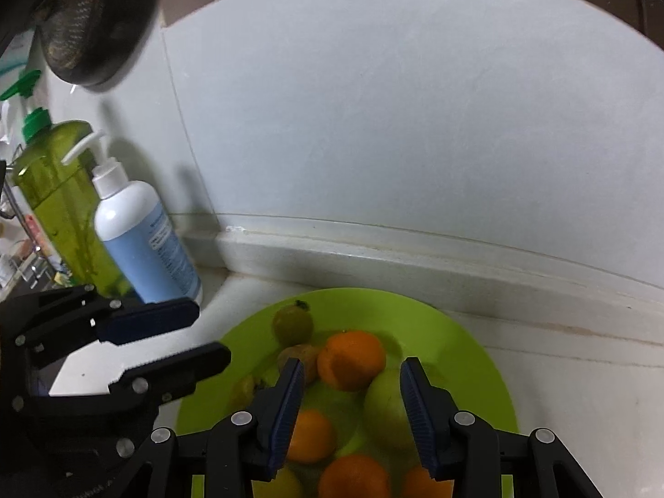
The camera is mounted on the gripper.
### Keeping the lime green plate @ column 467, row 340 where it is, which way must the large orange @ column 351, row 359 be moved to reach it, right or left?
right

### Given that the raised wall ledge @ column 440, row 272 won't move, must the small green fruit @ column 293, row 325 go left or right to reach it?
right

### Quick one: the large orange @ column 351, row 359 narrower than 8 centimetres? (Y/N)
Y

### Which direction in the image, down or up, should the large orange @ column 351, row 359 be moved toward the raised wall ledge @ column 440, row 272?
up

